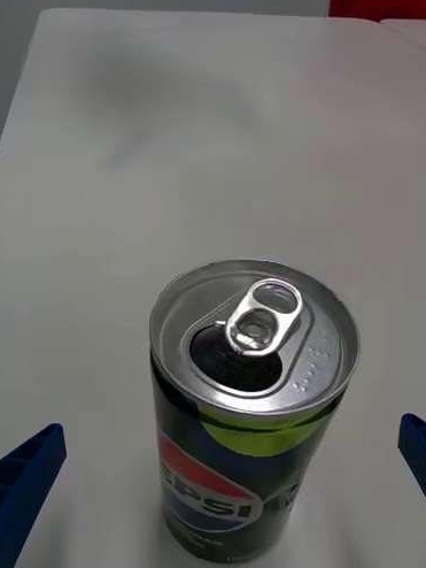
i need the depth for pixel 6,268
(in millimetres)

265

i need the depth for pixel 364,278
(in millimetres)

287

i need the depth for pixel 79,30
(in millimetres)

658

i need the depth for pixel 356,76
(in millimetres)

593

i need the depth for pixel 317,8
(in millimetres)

1348

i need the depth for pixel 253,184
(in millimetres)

368

